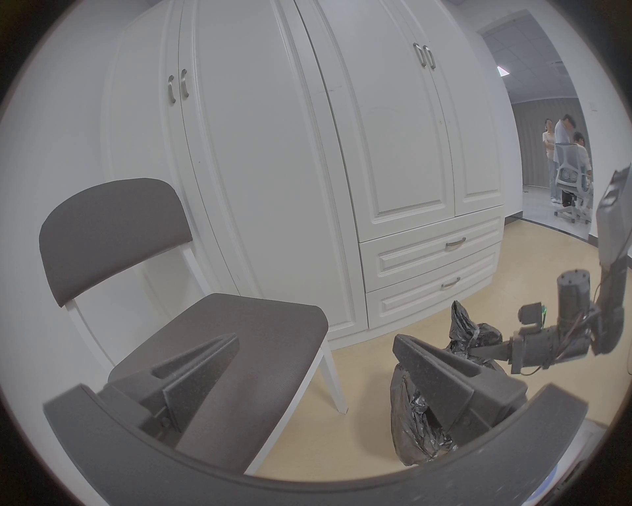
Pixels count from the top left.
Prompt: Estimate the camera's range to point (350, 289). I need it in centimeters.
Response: 55.3 centimeters

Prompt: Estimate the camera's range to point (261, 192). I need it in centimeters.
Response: 42.3 centimeters

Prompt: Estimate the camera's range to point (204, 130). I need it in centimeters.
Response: 34.3 centimeters

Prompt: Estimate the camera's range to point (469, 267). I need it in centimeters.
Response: 60.1 centimeters

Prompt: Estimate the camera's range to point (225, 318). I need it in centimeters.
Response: 30.4 centimeters

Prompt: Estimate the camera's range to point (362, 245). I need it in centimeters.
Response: 50.4 centimeters

